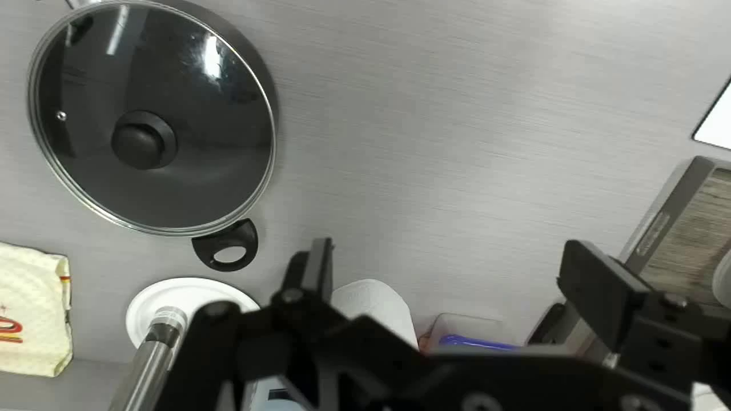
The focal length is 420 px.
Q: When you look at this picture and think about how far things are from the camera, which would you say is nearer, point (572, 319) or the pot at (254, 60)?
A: the pot at (254, 60)
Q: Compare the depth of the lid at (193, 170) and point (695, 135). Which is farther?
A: point (695, 135)
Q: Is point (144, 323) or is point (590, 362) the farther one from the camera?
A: point (144, 323)
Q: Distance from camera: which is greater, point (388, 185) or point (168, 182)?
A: point (388, 185)
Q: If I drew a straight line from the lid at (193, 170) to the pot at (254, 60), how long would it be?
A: 0.139 m
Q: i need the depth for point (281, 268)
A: 0.659 m
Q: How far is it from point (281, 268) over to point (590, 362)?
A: 0.596 m
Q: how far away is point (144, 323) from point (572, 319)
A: 0.710 m
